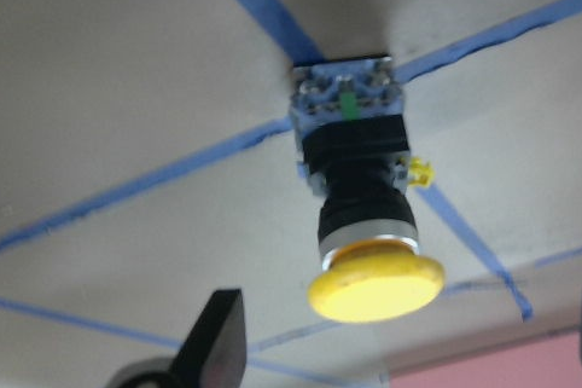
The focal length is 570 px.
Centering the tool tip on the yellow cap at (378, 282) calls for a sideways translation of 1 centimeter to the left.
